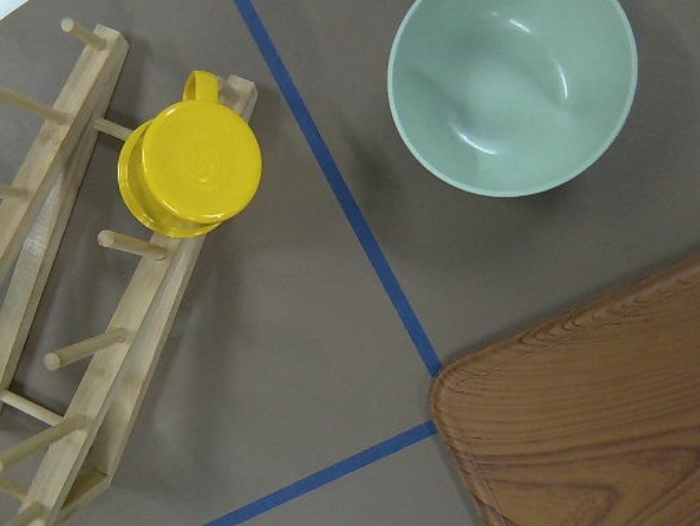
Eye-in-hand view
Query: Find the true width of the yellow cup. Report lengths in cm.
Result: 6.7cm
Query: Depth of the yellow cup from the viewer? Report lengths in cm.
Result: 34.8cm
